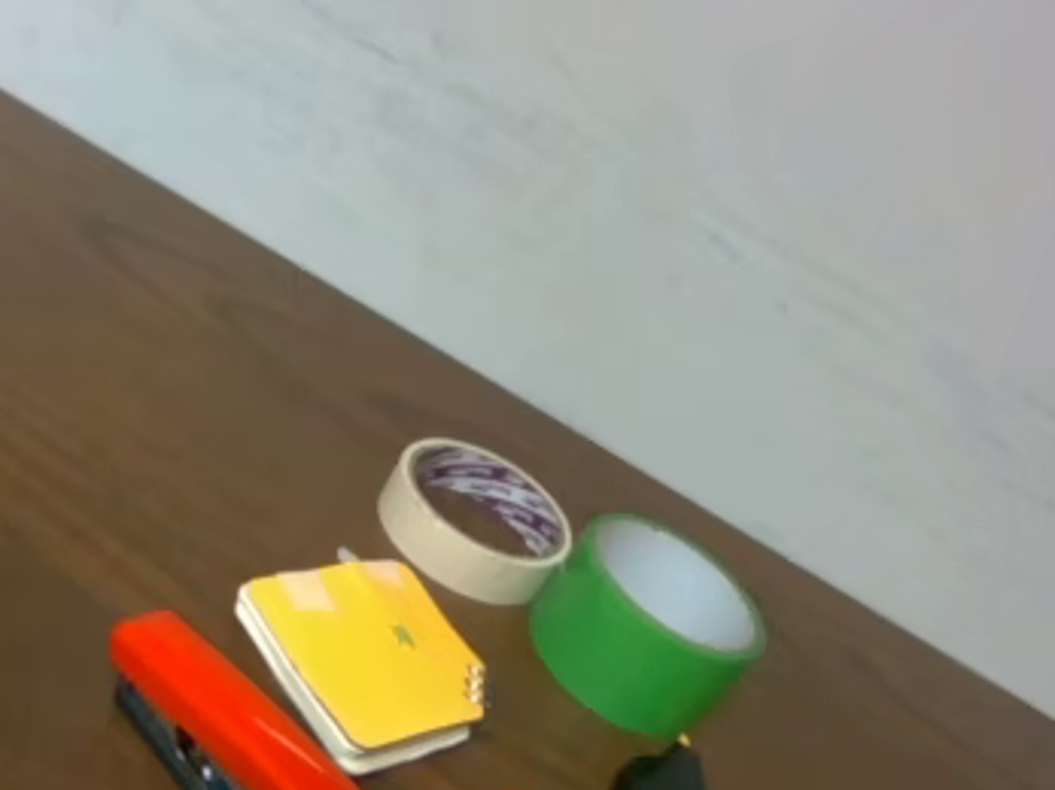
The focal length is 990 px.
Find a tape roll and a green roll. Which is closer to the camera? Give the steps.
Tape roll: pixel (448, 469), depth ~ 48.3 cm
Green roll: pixel (646, 618), depth ~ 38.4 cm
Depths: 38.4 < 48.3
Closer to the camera: green roll
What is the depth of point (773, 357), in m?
0.567
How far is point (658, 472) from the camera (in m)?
0.621
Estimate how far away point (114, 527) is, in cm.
37.0
